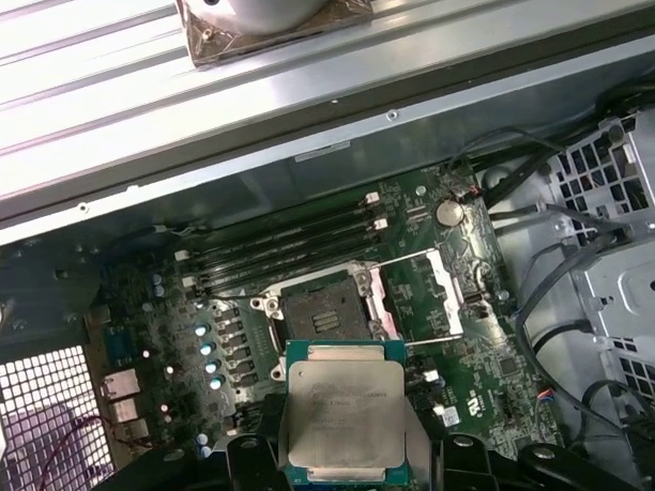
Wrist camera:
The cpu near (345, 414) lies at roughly 155 millimeters from the camera.
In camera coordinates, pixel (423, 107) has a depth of 182 millimeters.
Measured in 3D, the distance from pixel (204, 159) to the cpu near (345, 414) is 118 millimeters.
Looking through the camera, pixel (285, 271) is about 324 millimeters away.
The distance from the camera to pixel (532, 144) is 345 millimeters.
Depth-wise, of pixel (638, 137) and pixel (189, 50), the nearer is pixel (638, 137).
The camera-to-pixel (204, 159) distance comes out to 181 millimeters.
